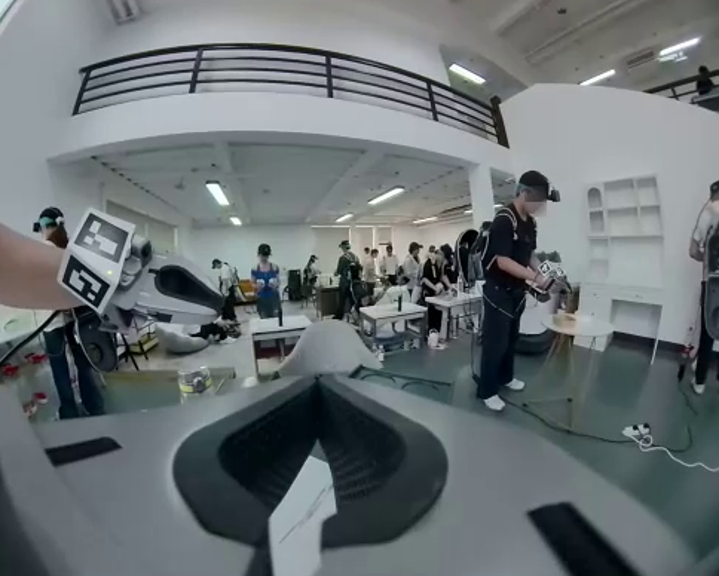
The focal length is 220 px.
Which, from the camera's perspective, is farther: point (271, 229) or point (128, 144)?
point (271, 229)

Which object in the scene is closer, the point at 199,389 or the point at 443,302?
the point at 199,389

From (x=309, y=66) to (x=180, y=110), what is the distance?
61.80 inches

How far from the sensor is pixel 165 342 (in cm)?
268.1

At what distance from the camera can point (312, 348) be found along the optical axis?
109.0 centimetres

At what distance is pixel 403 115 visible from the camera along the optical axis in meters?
2.207

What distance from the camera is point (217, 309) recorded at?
0.251 m

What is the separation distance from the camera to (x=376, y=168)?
11.242 ft

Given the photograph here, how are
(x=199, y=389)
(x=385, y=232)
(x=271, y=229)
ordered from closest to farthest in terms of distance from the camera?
1. (x=199, y=389)
2. (x=271, y=229)
3. (x=385, y=232)

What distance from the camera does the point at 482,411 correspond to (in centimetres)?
146.4

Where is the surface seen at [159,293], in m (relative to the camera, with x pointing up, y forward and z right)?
(-0.011, 0.197, -0.226)

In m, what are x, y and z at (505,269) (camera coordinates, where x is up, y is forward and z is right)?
(0.102, 1.356, 0.943)

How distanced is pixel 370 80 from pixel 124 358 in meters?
5.330

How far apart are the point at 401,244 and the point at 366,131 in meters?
3.986

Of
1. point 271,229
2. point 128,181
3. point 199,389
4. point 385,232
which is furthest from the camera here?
point 385,232

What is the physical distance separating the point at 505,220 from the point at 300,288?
4.483 meters

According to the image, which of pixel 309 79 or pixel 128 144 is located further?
pixel 309 79

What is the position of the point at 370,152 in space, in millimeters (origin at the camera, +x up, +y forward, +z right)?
(1724, 2590, 188)

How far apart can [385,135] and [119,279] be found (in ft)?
8.743

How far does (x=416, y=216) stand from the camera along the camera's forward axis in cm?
574.6

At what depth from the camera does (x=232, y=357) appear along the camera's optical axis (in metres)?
3.000

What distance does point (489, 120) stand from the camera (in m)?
3.128

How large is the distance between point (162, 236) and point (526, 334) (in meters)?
6.521
